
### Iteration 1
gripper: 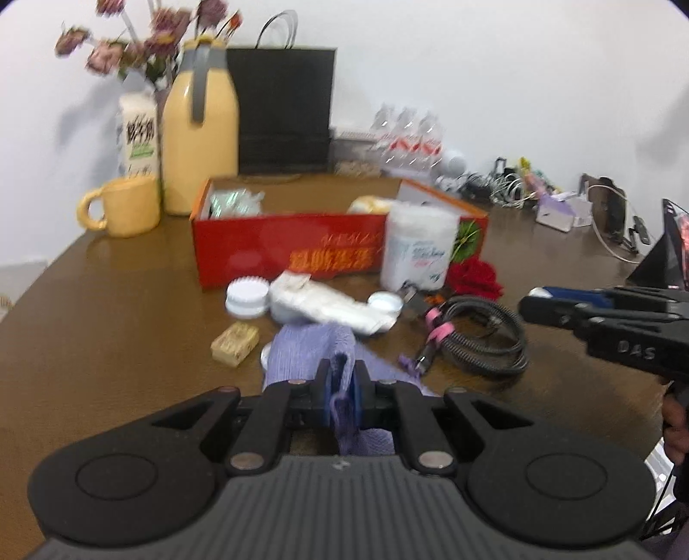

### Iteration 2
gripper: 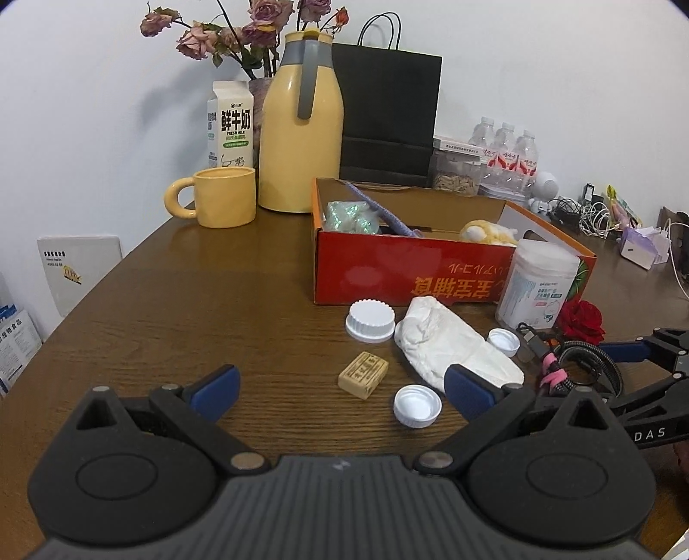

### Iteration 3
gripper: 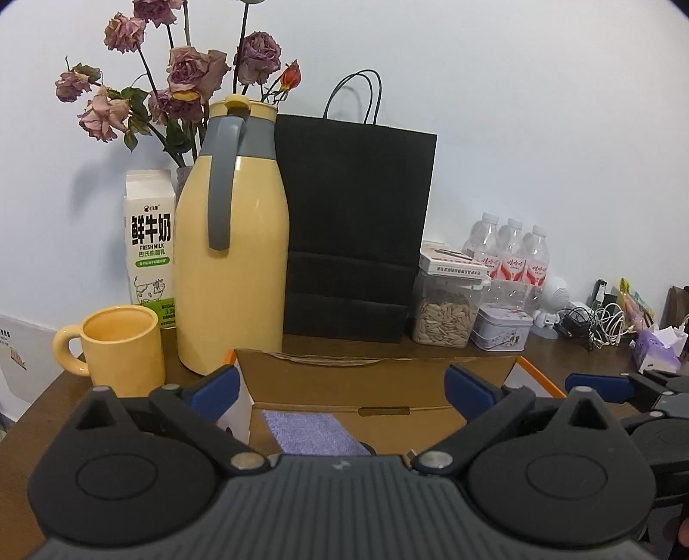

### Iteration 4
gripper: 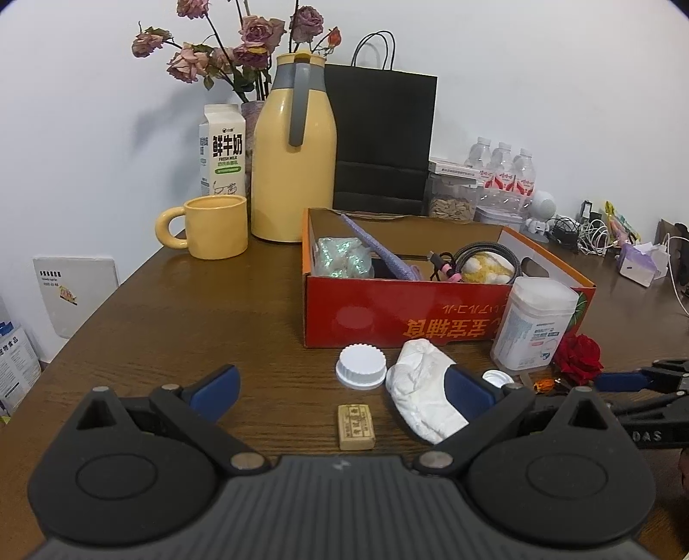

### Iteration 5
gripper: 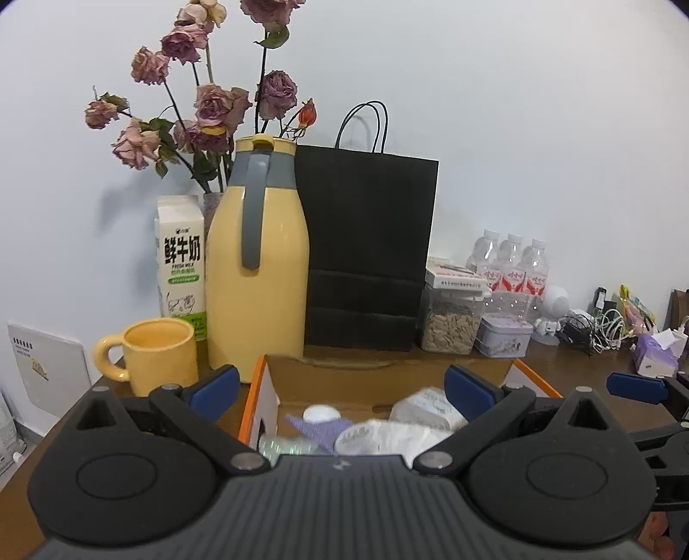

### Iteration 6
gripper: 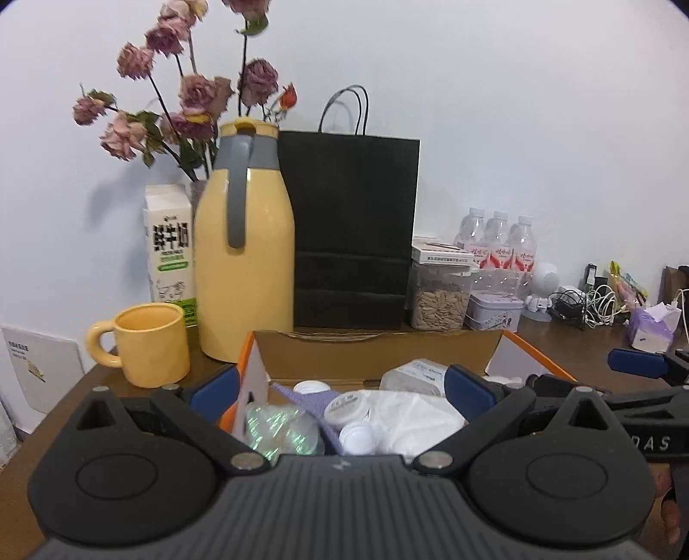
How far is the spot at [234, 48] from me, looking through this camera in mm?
492 mm
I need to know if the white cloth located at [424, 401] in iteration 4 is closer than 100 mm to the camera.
No
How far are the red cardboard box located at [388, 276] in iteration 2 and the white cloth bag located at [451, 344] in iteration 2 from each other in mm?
82 mm
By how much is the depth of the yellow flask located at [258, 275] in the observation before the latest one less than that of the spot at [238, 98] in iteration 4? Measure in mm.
250 mm
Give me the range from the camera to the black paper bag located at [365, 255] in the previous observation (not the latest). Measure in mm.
514 mm
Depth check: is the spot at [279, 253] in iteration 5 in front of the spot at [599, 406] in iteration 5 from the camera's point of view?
No
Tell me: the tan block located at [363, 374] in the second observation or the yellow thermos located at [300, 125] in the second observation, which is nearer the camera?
The tan block
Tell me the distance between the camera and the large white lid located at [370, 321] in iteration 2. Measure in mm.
247 mm
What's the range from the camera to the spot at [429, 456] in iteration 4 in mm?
60 mm
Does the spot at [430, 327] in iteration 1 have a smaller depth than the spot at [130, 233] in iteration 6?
Yes
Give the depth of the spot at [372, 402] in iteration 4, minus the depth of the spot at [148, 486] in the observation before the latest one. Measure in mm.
183 mm
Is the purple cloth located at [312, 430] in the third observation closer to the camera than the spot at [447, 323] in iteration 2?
Yes
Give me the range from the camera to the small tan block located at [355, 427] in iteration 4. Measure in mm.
191 mm
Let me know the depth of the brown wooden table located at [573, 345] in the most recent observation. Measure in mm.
508 mm
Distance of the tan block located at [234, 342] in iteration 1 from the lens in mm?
209 mm
